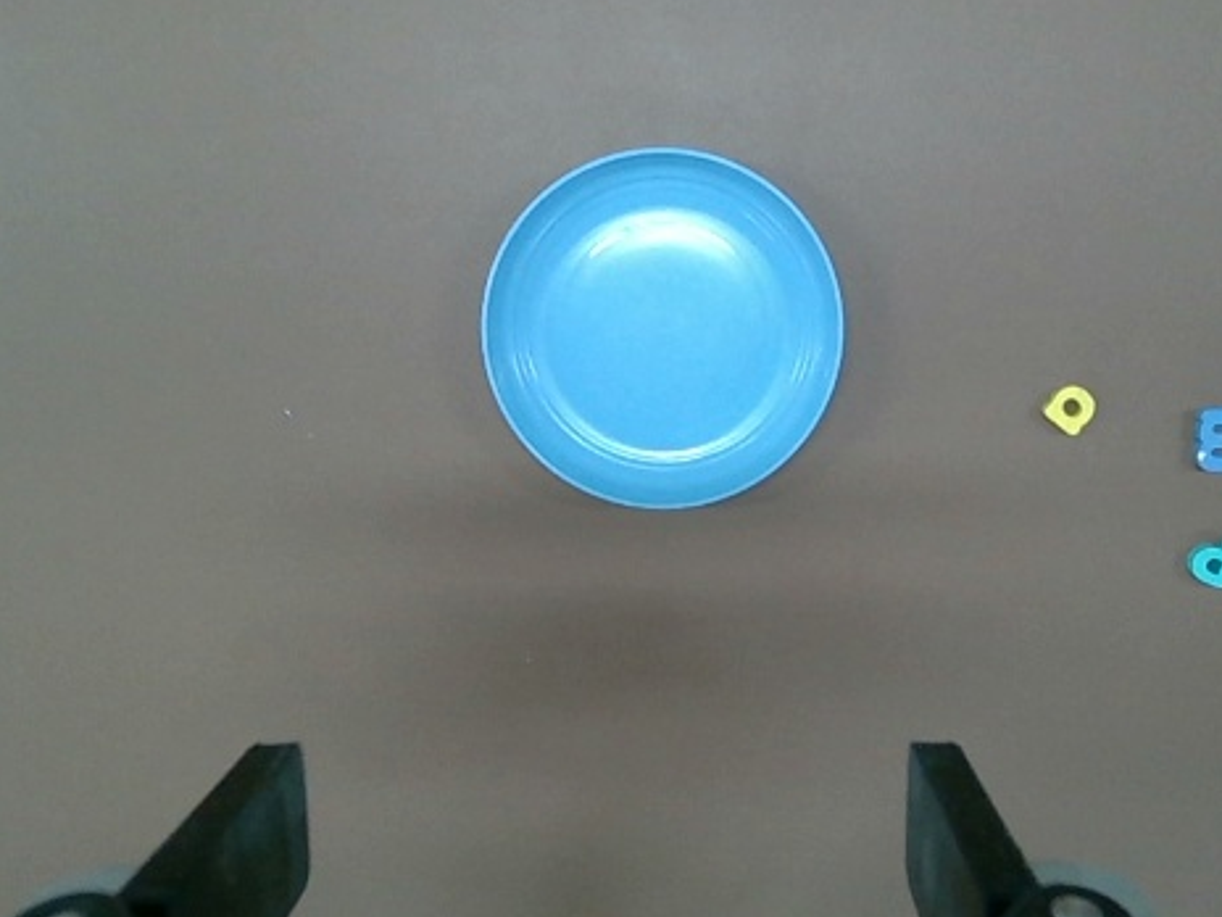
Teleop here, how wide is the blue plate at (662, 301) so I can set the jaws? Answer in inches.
~7.7 in
